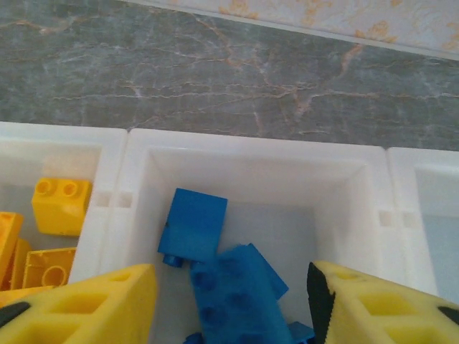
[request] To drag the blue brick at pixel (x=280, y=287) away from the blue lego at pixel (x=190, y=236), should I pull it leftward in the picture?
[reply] no
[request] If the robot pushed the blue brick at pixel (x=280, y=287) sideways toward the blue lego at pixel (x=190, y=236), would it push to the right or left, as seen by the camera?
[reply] left
